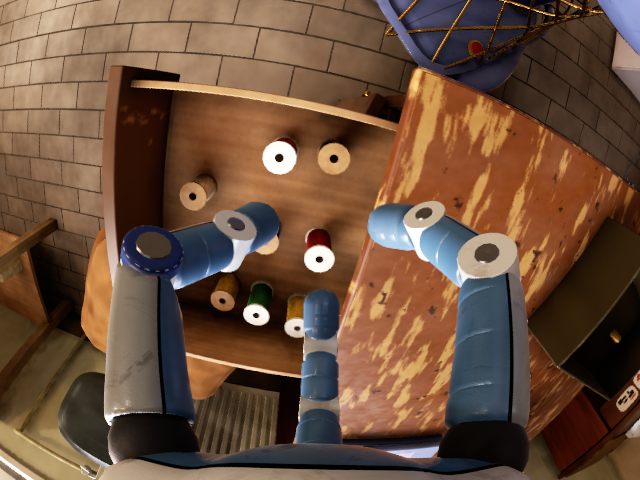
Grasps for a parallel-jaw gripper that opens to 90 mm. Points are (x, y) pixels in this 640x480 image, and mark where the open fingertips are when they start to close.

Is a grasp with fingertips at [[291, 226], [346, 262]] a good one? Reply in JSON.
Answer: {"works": true}

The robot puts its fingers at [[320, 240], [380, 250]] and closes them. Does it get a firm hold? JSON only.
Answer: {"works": false, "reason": "finger_hits_object"}

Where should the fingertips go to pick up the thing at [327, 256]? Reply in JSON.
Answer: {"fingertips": [[295, 247], [340, 245]]}

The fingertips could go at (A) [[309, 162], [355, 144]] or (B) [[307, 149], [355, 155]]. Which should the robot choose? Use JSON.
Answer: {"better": "B", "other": "blocked"}

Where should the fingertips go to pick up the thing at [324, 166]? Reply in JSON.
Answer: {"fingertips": [[314, 139], [348, 169]]}

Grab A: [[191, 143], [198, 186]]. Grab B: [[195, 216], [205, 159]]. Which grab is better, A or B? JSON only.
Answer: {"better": "B", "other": "finger_hits_object"}

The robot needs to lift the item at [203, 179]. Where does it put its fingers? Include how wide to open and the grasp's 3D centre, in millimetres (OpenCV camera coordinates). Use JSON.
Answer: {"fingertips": [[197, 167], [204, 209]], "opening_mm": 52, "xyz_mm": [-138, -60, 329]}

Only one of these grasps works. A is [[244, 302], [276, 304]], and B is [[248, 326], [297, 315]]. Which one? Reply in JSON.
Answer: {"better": "A", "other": "misses"}

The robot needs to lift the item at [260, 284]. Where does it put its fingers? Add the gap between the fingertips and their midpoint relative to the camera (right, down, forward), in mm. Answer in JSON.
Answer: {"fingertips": [[240, 295], [279, 305]], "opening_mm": 52, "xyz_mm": [-78, 78, 381]}

